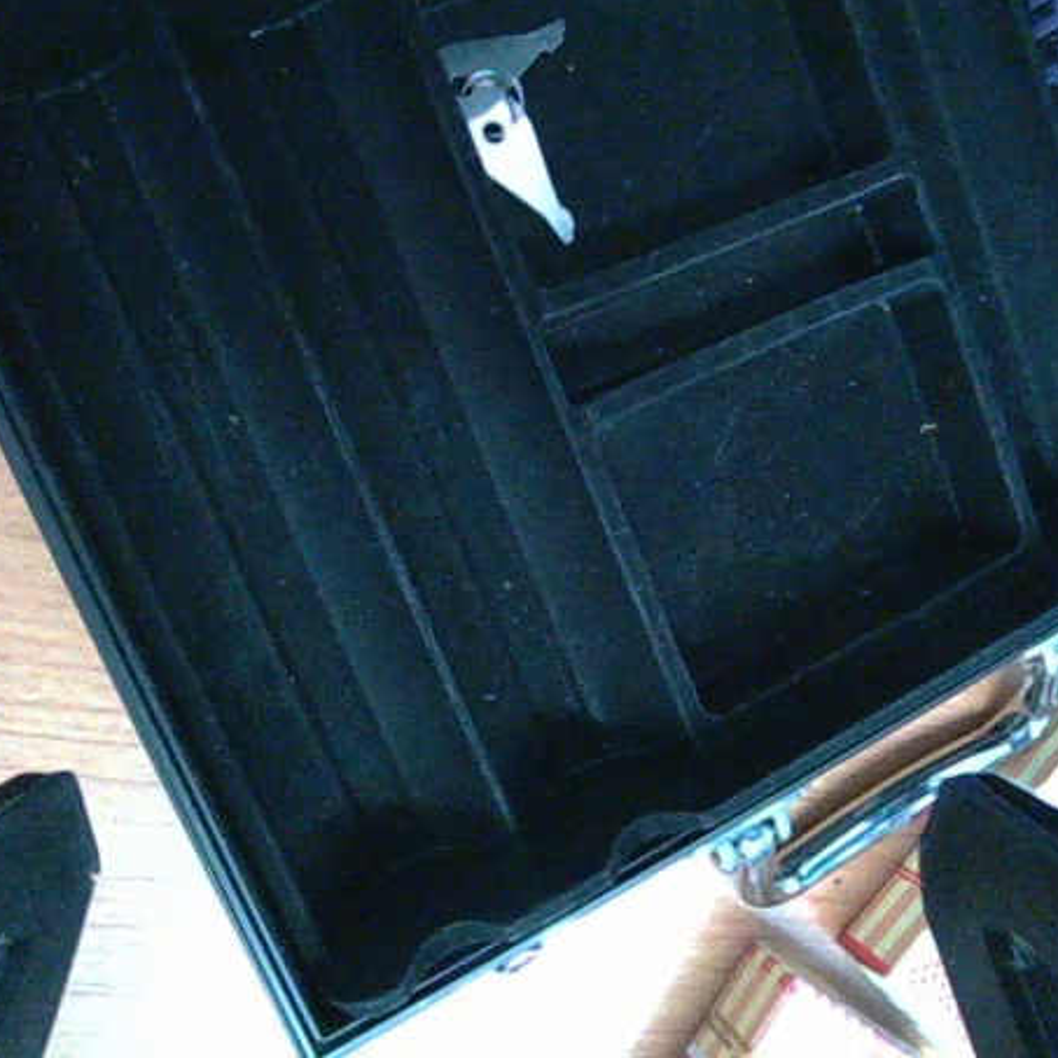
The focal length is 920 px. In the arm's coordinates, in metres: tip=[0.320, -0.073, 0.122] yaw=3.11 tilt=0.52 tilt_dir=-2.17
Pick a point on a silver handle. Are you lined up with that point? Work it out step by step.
Silver handle: pixel (771, 881)
Going straight down, the gripper lands at: (368, 668)
Gap right in the picture ≈ 0.091 m
Gap up in the picture ≈ -0.052 m
Picture right, in the arm's axes = (cos(yaw), sin(yaw)) = (cos(3.11), sin(3.11)) = (-1.000, 0.032)
Picture up, in the arm's axes = (-sin(yaw), cos(yaw)) = (-0.032, -1.000)
Move = gap right × picture right + gap up × picture up = 0.091 × (-1.000, 0.032) + (-0.052) × (-0.032, -1.000) = (-0.089, 0.055) m
New position = tip + move = (0.320, -0.073) + (-0.089, 0.055) = (0.231, -0.018) m
Length of the move = √((-0.089)² + 0.055²) = 0.105 m
Lined up (within 0.02 m)? 0.105 ≥ 0.02, so no
